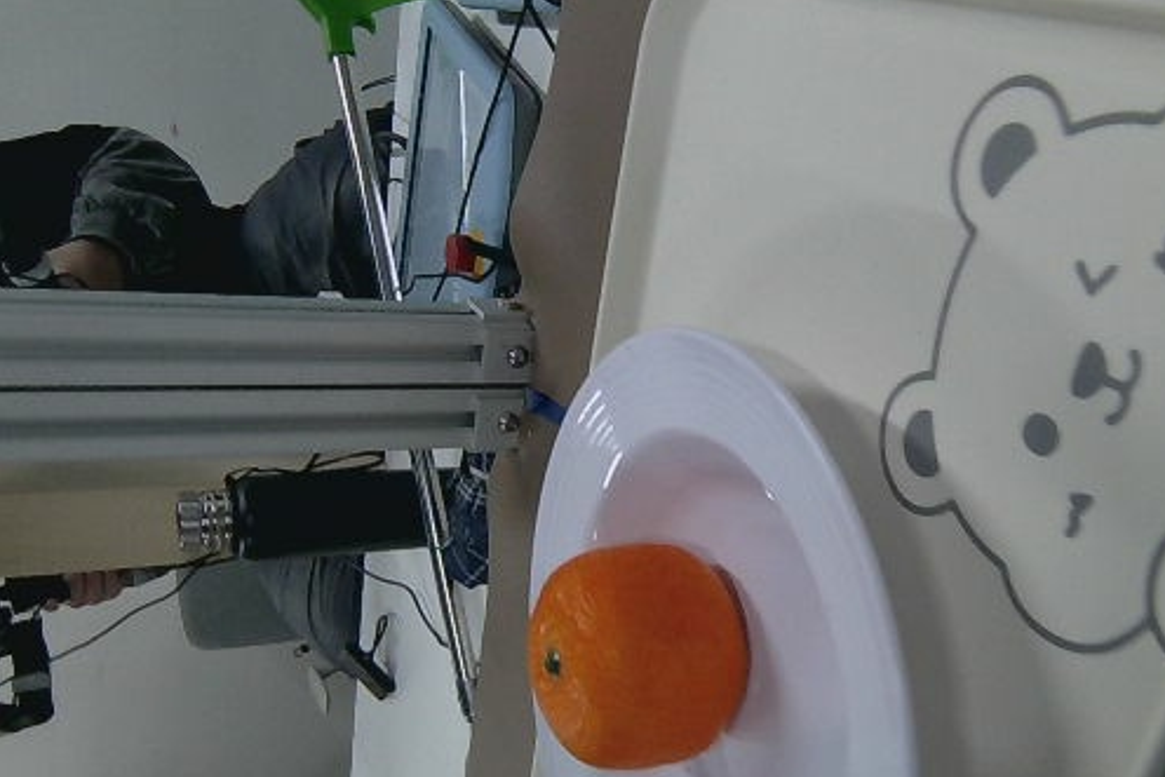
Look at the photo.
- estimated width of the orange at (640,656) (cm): 6.8
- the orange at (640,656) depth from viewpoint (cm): 31.6
